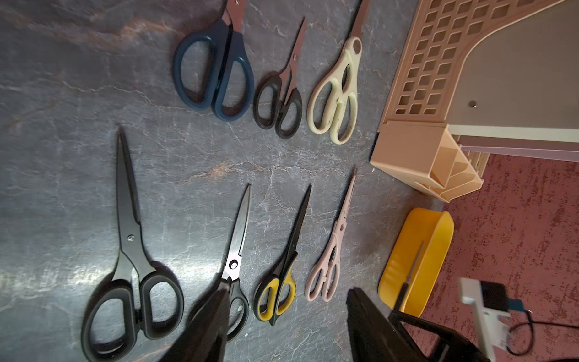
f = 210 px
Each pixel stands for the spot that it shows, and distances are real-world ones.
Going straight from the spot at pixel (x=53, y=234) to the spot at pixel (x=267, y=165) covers 0.172 m.
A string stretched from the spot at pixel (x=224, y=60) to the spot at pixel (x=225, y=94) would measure 0.026 m.
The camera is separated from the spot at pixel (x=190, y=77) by 0.171 m.
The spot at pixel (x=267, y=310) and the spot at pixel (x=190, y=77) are 0.262 m apart.
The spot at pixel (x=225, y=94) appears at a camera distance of 0.190 m.
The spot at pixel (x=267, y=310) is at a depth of 0.274 m.
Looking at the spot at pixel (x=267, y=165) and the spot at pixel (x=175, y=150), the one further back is the spot at pixel (x=267, y=165).
